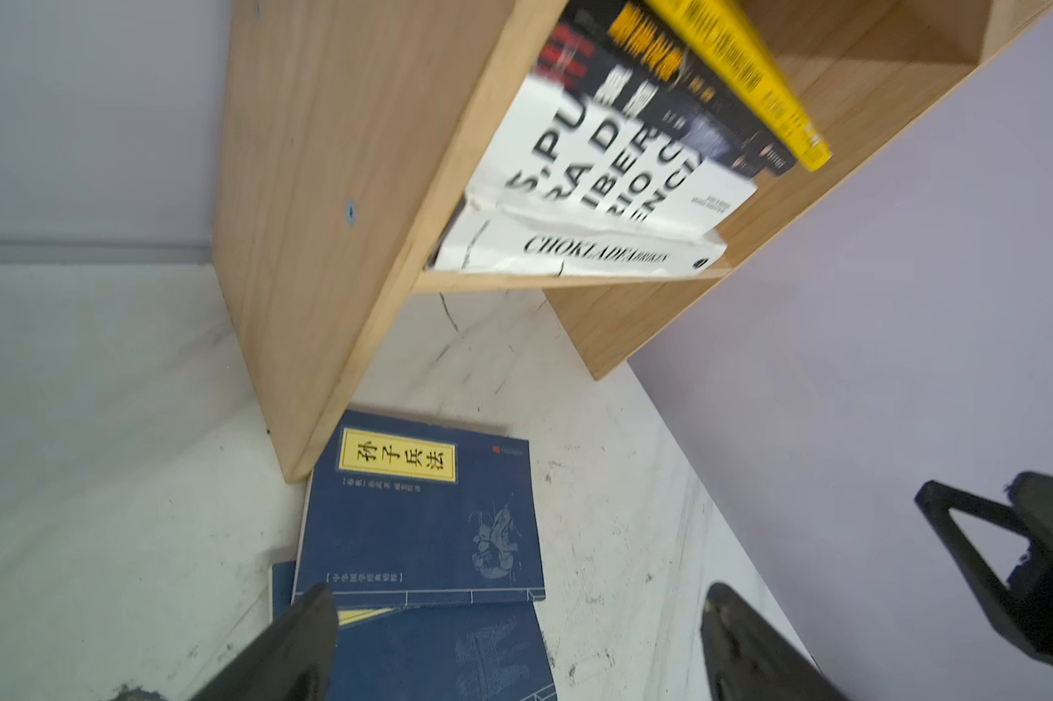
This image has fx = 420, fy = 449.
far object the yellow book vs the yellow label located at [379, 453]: the yellow label
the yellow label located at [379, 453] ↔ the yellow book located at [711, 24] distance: 302mm
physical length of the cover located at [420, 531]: 182mm
